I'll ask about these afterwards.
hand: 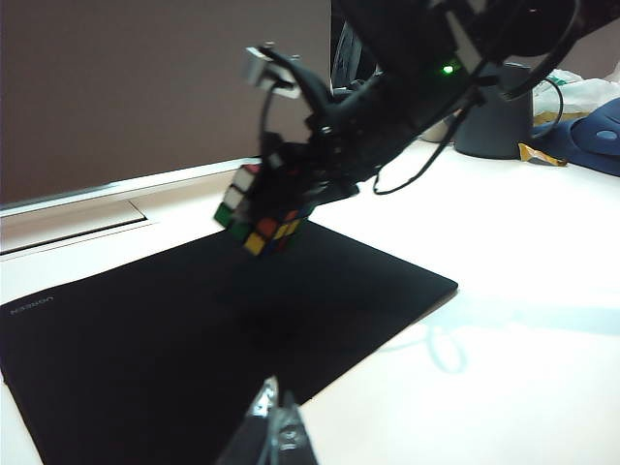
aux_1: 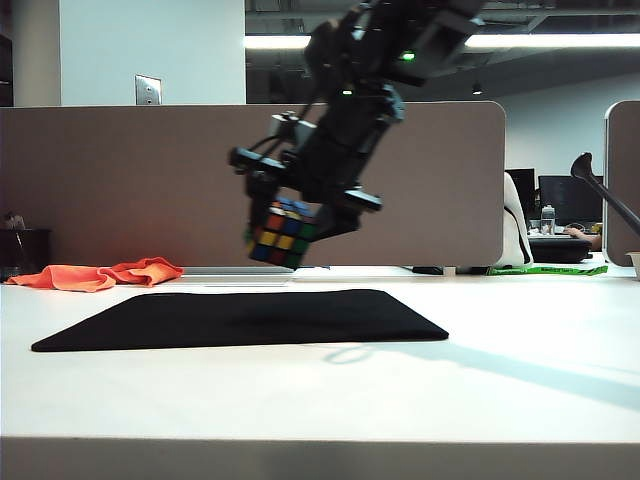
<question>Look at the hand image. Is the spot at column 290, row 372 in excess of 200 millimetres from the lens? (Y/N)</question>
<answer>Y</answer>
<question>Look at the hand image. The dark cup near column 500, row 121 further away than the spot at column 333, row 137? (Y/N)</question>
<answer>Y</answer>
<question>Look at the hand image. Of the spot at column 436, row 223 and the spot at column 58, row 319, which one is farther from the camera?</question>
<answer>spot at column 436, row 223</answer>
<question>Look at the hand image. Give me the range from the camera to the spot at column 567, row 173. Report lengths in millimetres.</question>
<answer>769</answer>
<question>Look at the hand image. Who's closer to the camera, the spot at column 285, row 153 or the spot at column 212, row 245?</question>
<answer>spot at column 285, row 153</answer>
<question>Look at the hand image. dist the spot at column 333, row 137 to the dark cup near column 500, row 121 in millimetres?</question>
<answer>624</answer>
